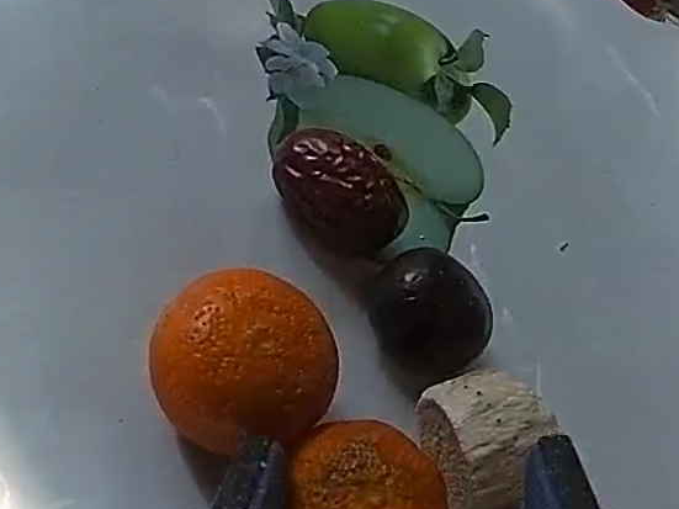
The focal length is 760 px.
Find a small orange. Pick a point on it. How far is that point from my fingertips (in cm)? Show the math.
Where the fingertips would meet: at (409, 456), depth: about 13.1 cm
Small orange: at (239, 355), depth: about 12.2 cm
Ahead = object depth - fingertip depth = 12.2 - 13.1 = -0.9 cm
Right of the fingertips: about -2.8 cm
Down from the fingertips: about -1.9 cm
Straight-line distance = sqrt(ahead^2 + right^2 + down^2) = sqrt((-0.9)^2 + (-2.8)^2 + (-1.9)^2) = 3.5 cm
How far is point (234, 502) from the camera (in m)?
0.100
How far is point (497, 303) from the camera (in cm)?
18.4
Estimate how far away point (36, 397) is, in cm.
12.4
